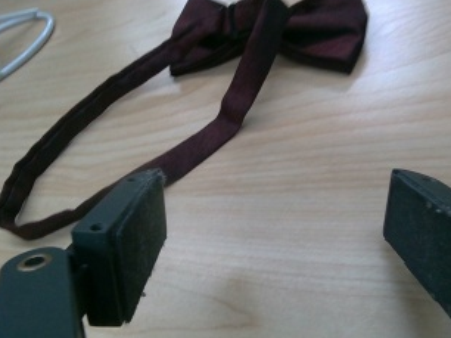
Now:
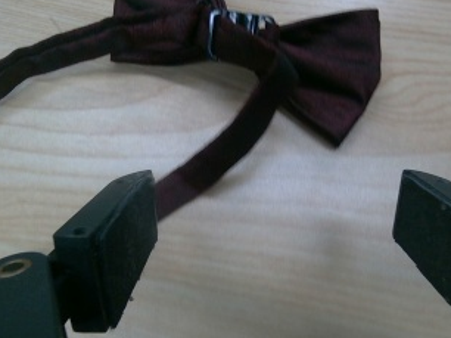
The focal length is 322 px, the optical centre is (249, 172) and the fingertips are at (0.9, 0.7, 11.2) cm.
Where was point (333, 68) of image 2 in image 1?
[326, 17]
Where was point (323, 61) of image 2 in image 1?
[317, 16]
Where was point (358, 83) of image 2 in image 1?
[349, 19]
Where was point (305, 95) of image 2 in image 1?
[312, 47]
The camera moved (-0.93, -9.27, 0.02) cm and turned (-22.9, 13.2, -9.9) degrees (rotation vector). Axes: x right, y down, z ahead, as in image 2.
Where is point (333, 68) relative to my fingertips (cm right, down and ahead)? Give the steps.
Same point in image 1: (326, 17)
Lens distortion: small
Corrected for the turn = (326, 17) rotated by (22.9, -13.2, 9.9) degrees = (308, -162)
Disparity in y = -162 − 68 = -230 px
Pixels from centre = -162 − 172 = -334 px
Depth = (focal length × move down − pixels from centre × move ahead) ÷ disparity = (322 × (-9.27) − (-334) × 0.02) ÷ (-230) = (-2984.94 − (-6.68)) ÷ (-230) = -2978.26 ÷ (-230) = 12.9 cm
Right of the camera = (x − centre x) × depth ÷ focal length = (333 − 249) × 12.9 ÷ 322 = 3.4 cm
Down from the camera = (y − centre y) × depth ÷ focal length = (68 − 172) × 12.9 ÷ 322 = -4.2 cm
Offset = (right, down, depth) − fingertips = (3.4, -4.2, 12.9) − (0.9, 0.7, 11.2) = (2.5, -4.9, 1.7) cm
Between the fingers? no
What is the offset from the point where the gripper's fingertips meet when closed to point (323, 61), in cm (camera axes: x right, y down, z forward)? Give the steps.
Same point in image 1: (317, 16)
Lens distortion: small
Corrected for the turn = (317, 16) rotated by (22.9, -13.2, 9.9) degrees = (298, -168)
Disparity in y = -168 − 61 = -229 px
Pixels from centre = -168 − 172 = -340 px
Depth = (focal length × move down − pixels from centre × move ahead) ÷ disparity = (322 × (-9.27) − (-340) × 0.02) ÷ (-229) = (-2984.94 − (-6.8)) ÷ (-229) = -2978.14 ÷ (-229) = 13.0 cm
Right of the camera = (x − centre x) × depth ÷ focal length = (323 − 249) × 13.0 ÷ 322 = 3.0 cm
Down from the camera = (y − centre y) × depth ÷ focal length = (61 − 172) × 13.0 ÷ 322 = -4.5 cm
Offset = (right, down, depth) − fingertips = (3.0, -4.5, 13.0) − (0.9, 0.7, 11.2) = (2.1, -5.2, 1.8) cm
Between the fingers? no
